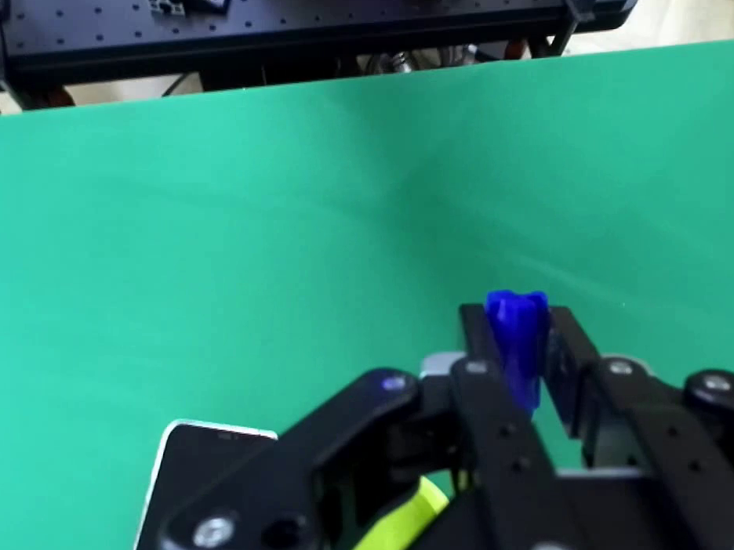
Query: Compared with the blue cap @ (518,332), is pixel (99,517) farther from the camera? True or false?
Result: true
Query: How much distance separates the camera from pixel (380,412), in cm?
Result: The camera is separated from pixel (380,412) by 11.0 cm.
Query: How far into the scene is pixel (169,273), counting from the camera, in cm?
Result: The range from the camera to pixel (169,273) is 42.3 cm.
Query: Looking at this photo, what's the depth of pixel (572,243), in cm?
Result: The depth of pixel (572,243) is 44.5 cm.
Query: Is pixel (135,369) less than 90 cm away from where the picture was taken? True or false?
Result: true
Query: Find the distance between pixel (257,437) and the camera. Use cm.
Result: Measured from the camera, pixel (257,437) is 37.6 cm away.
